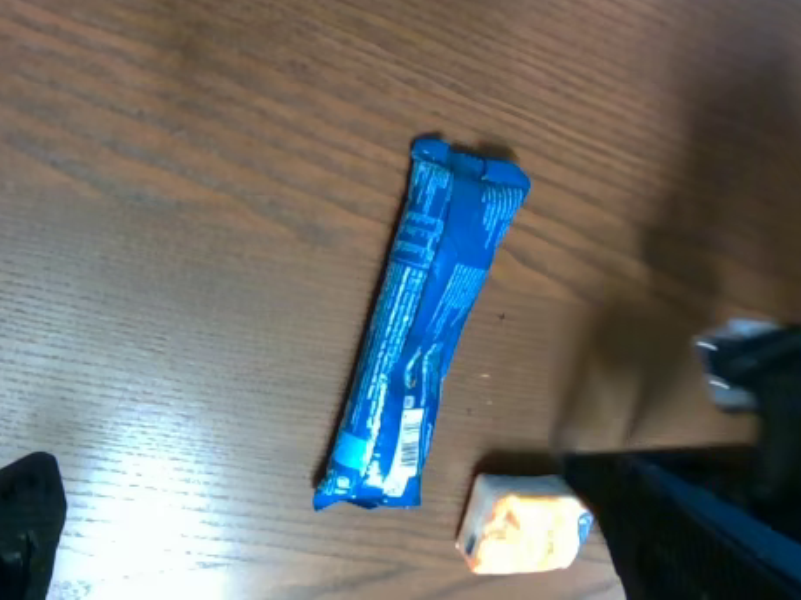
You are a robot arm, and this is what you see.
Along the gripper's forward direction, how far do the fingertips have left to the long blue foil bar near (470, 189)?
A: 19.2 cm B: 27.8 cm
A

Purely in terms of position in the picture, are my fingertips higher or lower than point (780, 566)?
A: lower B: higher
B

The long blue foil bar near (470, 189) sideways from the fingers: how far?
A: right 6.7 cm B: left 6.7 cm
A

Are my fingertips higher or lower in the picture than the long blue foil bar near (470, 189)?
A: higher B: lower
B

